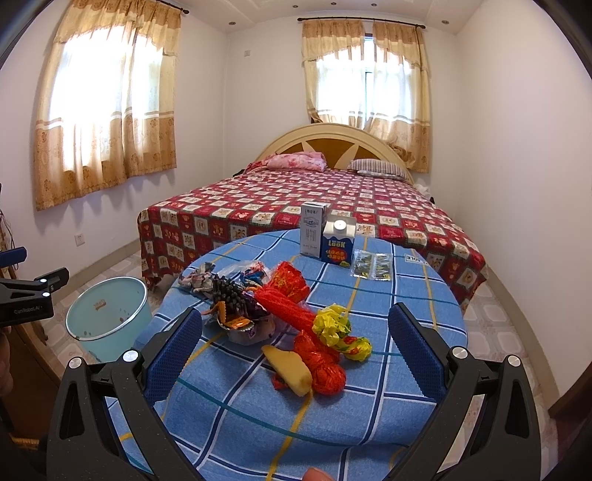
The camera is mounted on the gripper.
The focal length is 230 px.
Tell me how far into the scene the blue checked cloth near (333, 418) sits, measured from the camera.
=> 19.6 centimetres.
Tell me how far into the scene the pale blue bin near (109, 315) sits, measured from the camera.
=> 44.3 centimetres.
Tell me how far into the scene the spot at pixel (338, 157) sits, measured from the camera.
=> 258.2 centimetres.
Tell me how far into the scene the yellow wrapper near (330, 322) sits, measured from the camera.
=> 26.2 centimetres.
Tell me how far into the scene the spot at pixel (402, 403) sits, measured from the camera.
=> 20.1 centimetres.
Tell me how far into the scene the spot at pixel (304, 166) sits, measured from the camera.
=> 228.1 centimetres.
